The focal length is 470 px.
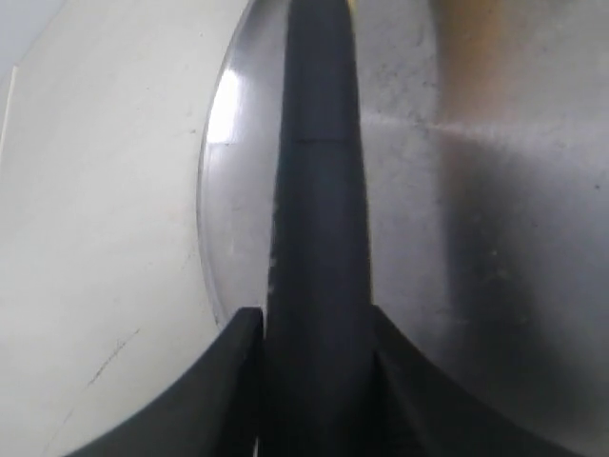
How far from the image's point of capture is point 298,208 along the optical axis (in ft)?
0.348

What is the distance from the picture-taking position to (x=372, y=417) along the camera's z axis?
9.1 cm

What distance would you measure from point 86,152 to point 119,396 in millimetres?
196

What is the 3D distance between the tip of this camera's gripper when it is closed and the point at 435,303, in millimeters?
39

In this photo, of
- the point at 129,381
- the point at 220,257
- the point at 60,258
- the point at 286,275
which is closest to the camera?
the point at 286,275

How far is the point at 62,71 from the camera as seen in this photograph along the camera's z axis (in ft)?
1.502

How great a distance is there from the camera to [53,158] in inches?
16.58

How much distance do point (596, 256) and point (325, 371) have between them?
0.223ft

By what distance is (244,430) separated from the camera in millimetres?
90

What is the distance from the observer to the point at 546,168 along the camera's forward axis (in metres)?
0.120

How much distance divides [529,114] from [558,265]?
0.134 ft

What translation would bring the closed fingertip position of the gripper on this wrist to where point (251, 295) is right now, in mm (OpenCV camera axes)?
(-22, 0, 66)

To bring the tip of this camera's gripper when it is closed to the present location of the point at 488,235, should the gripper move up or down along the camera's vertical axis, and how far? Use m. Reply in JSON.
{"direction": "up", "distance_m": 0.027}

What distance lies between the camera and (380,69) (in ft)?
0.549

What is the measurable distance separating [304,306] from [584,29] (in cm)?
10.0

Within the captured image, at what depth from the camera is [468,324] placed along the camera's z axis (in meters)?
0.126

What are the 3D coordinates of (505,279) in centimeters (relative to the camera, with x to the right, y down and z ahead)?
(5.2, 1.8, 12.2)

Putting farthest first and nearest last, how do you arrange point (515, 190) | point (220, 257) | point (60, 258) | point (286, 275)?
point (60, 258) > point (220, 257) > point (515, 190) > point (286, 275)

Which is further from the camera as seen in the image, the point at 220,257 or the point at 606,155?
the point at 220,257

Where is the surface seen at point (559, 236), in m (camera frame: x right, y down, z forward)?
(0.062, 0.006, 0.115)

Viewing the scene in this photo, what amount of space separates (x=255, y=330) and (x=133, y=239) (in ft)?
0.674

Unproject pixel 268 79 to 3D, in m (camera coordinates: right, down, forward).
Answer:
(-0.015, -0.057, 0.203)

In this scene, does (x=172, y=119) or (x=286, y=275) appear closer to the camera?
(x=286, y=275)

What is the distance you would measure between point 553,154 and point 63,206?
36.6 centimetres

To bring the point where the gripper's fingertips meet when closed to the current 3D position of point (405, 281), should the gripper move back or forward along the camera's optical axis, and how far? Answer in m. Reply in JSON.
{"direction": "forward", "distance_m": 0.022}

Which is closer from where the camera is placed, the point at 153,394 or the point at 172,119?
the point at 153,394

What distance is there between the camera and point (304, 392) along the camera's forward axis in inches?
3.59
